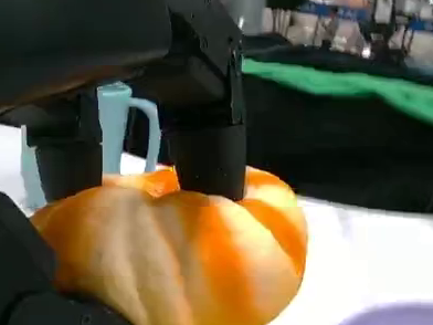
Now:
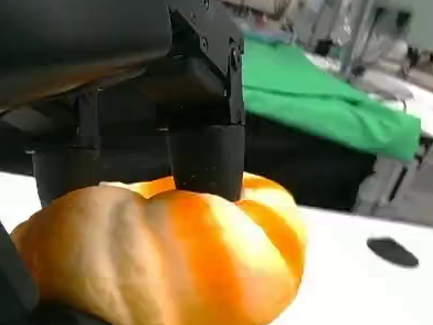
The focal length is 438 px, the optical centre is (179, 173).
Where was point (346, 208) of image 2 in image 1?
out of view
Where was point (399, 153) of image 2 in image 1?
out of view
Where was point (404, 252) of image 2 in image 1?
out of view
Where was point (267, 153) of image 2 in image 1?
out of view
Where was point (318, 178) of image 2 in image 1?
out of view
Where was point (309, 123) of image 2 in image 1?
out of view
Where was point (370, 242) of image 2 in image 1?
out of view
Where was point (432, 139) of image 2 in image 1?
out of view
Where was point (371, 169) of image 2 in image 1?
out of view
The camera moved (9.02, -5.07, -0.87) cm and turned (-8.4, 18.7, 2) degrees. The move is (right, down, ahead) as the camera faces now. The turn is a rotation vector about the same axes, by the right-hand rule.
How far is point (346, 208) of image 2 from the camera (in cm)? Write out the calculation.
Same point in image 1: out of view, so can't triangulate
Estimated depth ≈ 74.9 cm
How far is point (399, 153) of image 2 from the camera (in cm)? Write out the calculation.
Same point in image 1: out of view, so can't triangulate
Estimated depth ≈ 70.3 cm
